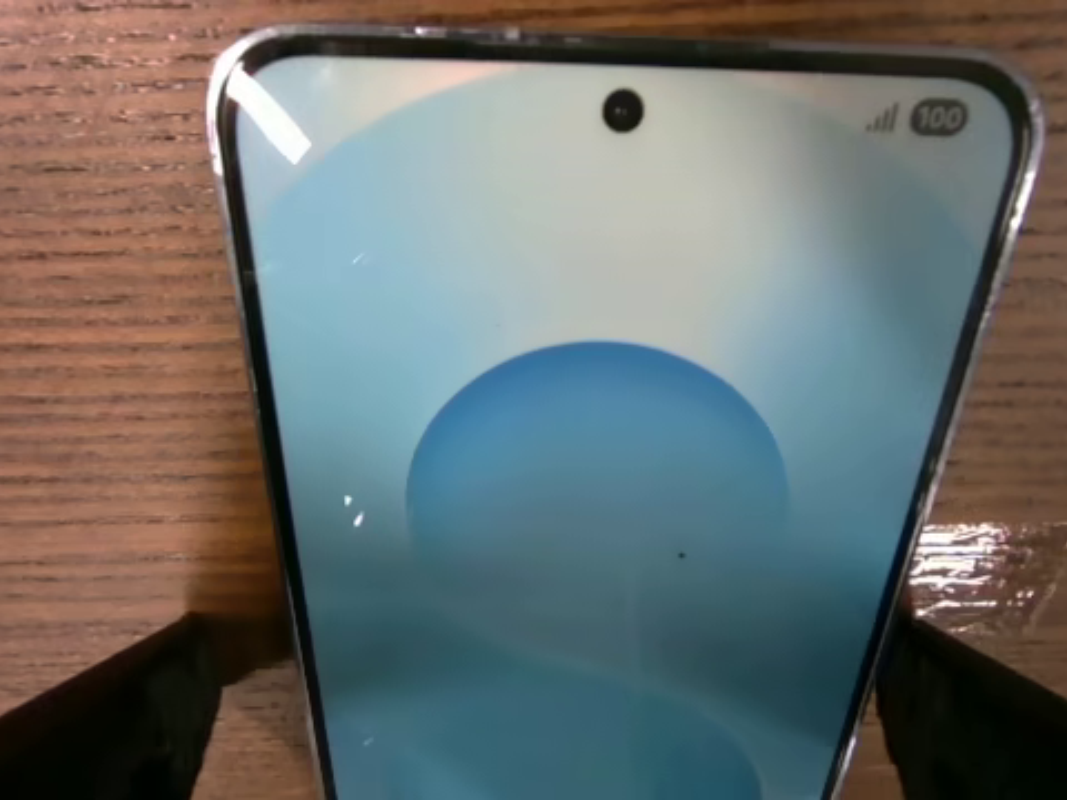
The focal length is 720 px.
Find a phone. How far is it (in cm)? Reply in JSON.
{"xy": [616, 254], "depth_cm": 6.5}
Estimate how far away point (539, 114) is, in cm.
6.1
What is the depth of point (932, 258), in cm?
6.6
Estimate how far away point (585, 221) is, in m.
0.064
